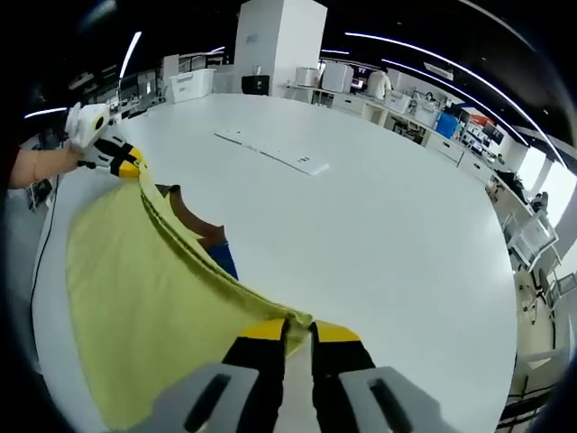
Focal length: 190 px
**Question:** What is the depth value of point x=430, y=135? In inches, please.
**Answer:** 53

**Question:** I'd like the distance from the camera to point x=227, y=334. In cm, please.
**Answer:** 11

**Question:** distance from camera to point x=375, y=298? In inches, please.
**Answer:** 6

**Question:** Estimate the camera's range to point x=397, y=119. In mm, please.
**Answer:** 3127

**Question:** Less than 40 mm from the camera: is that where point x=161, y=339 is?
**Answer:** No.

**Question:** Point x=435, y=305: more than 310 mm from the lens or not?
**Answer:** No.

